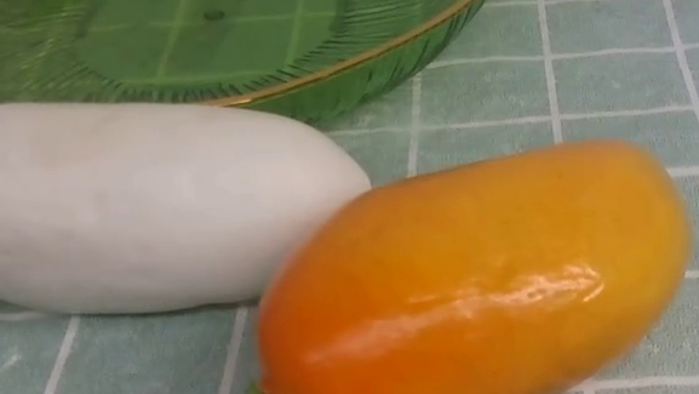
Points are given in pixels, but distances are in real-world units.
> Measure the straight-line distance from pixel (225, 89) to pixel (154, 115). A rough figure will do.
about 4 inches
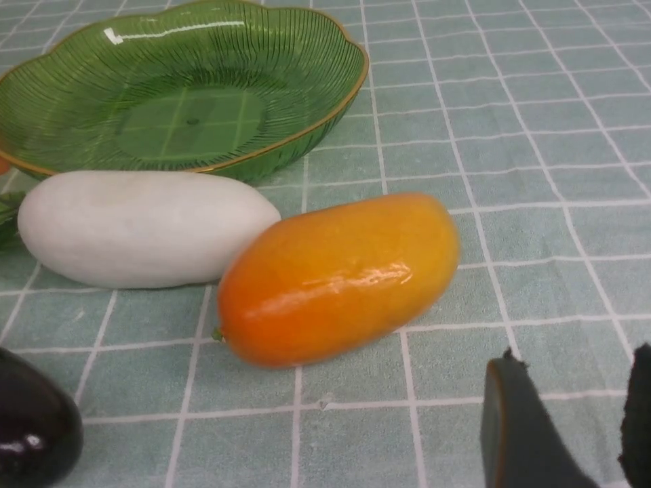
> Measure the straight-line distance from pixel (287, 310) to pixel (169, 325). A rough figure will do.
about 3 inches
